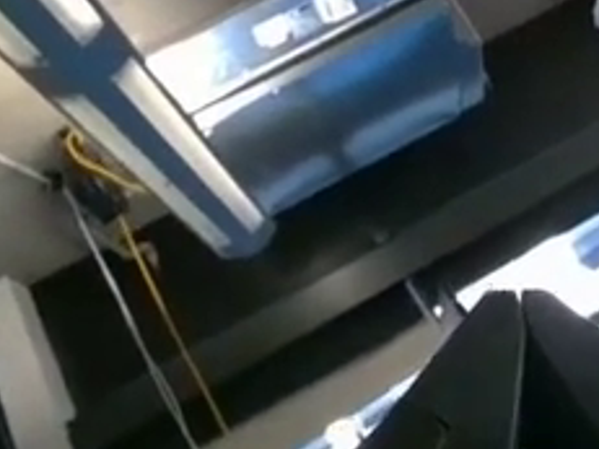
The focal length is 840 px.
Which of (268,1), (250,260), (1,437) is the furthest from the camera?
(250,260)

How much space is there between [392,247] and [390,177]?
13.33 inches

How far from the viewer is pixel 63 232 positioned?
4.074 m

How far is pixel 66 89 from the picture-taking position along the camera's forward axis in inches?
74.90

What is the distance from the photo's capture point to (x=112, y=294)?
4156 mm

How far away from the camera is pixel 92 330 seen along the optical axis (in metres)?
4.153

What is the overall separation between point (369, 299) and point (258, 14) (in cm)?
173.1

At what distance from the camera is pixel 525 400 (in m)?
0.085

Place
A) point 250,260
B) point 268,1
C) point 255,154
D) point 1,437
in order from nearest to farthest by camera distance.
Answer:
point 1,437 < point 268,1 < point 255,154 < point 250,260

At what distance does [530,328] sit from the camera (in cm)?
9.0

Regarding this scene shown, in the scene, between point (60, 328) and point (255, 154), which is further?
point (60, 328)

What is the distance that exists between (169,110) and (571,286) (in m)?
2.367

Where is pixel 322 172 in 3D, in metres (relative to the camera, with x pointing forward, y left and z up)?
(3.831, -0.122, 0.236)

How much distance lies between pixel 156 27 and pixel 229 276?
1.778 metres

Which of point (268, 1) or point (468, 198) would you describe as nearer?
point (268, 1)

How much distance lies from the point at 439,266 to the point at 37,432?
6.273 feet

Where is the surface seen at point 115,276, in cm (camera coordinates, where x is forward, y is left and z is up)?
(416.1, 83.1, -23.6)

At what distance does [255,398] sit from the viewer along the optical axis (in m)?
3.948

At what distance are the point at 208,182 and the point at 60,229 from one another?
1803 mm

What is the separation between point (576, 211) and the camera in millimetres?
3888

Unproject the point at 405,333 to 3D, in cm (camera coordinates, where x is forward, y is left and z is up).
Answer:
(387.9, -50.3, -49.8)

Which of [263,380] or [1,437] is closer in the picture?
[1,437]

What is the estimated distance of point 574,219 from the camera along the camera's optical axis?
3.882 m
